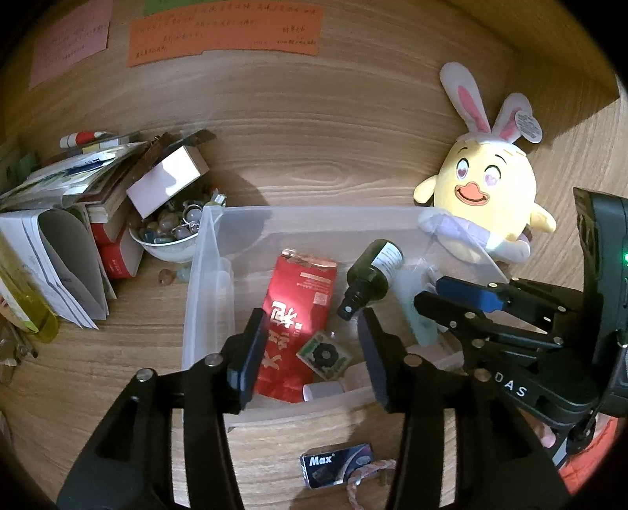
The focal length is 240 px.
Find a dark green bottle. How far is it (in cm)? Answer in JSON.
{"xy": [372, 274], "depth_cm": 20.6}
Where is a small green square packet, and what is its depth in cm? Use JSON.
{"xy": [324, 354], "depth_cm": 16.8}
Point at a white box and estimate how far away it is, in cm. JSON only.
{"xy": [168, 180], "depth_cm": 18.1}
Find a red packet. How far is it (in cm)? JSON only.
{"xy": [298, 314], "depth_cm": 19.5}
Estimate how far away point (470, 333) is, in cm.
11.0
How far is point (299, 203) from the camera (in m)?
0.323
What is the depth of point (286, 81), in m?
0.212
